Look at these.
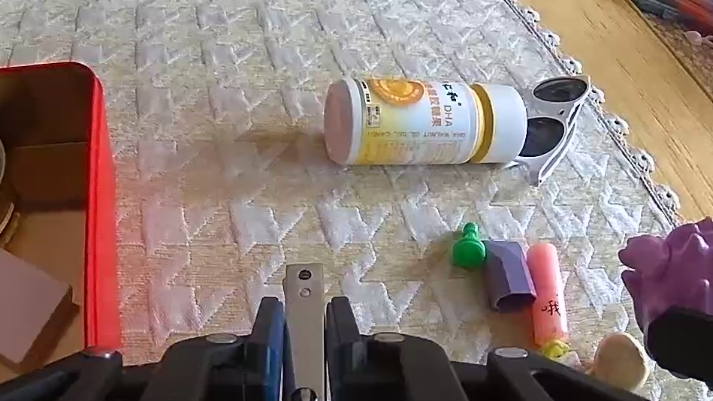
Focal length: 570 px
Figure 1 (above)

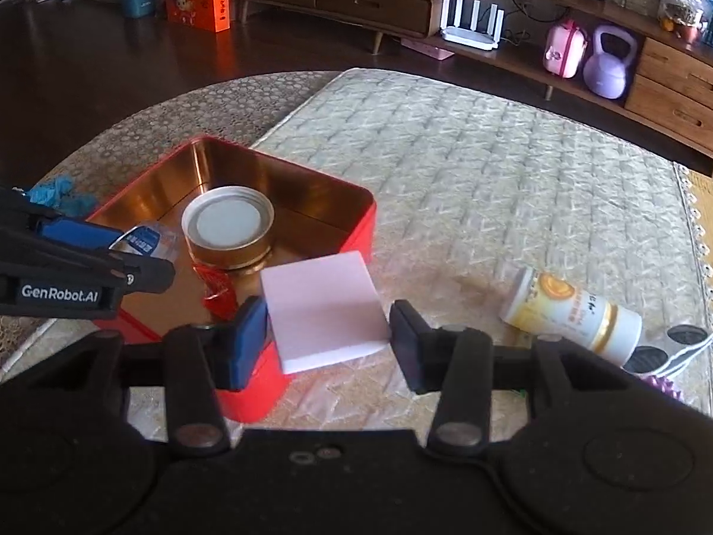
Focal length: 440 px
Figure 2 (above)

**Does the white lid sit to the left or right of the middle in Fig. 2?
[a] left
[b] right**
a

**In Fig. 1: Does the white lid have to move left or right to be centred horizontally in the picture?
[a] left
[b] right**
a

